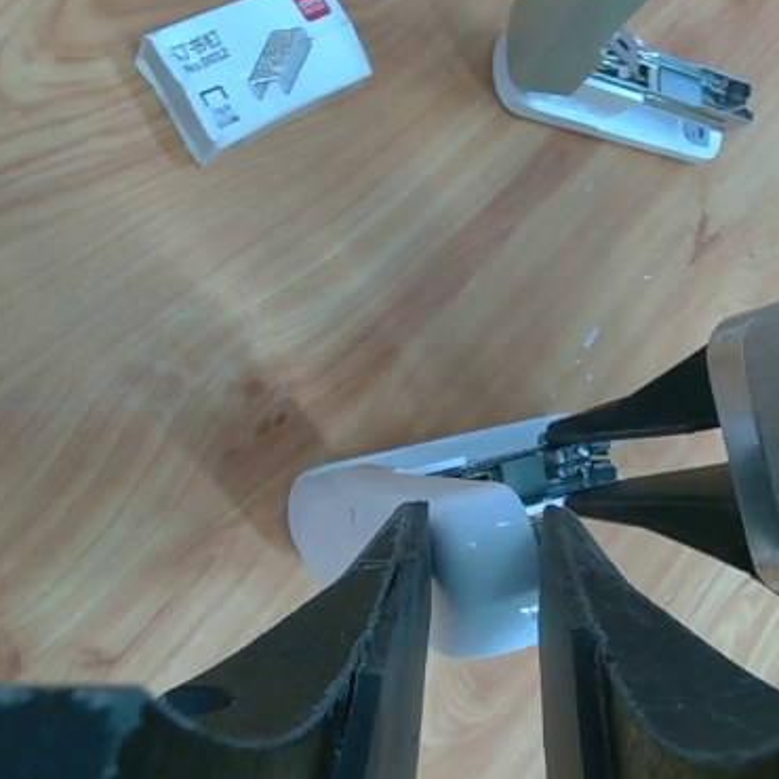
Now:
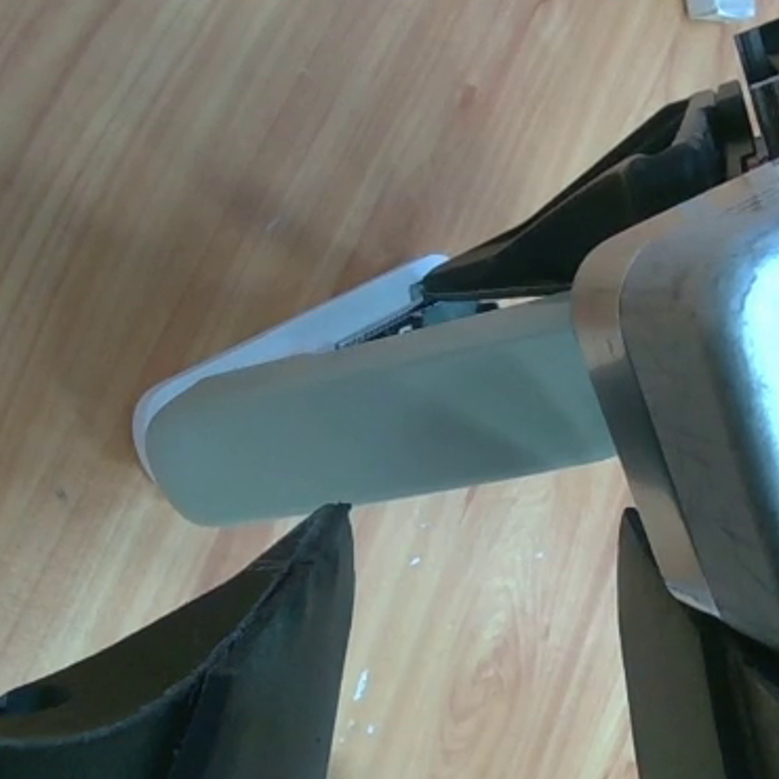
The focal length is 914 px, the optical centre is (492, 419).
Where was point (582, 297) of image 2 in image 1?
moved
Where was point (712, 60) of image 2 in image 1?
out of view
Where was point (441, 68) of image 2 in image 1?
out of view
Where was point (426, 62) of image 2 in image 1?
out of view
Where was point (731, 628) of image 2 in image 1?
on the gripper
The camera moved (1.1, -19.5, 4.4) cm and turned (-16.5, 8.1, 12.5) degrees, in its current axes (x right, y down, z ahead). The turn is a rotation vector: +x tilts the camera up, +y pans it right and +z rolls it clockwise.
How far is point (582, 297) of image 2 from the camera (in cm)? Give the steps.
In image 1: it moved, so can't triangulate
Depth ≈ 8.7 cm
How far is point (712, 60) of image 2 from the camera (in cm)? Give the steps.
In image 1: out of view, so can't triangulate
Depth ≈ 37.0 cm
